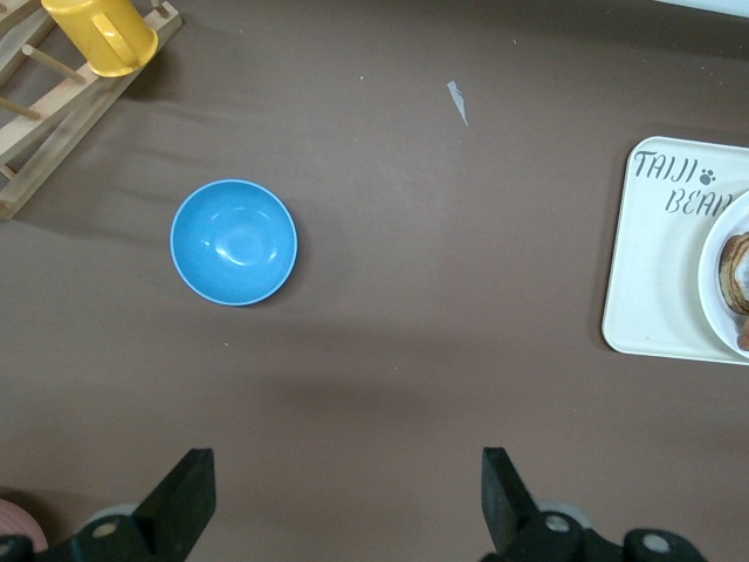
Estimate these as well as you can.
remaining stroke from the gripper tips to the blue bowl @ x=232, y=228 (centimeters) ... 36
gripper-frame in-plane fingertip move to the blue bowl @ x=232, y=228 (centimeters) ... 16 to the left / 10 up
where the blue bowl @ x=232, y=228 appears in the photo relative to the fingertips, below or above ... above
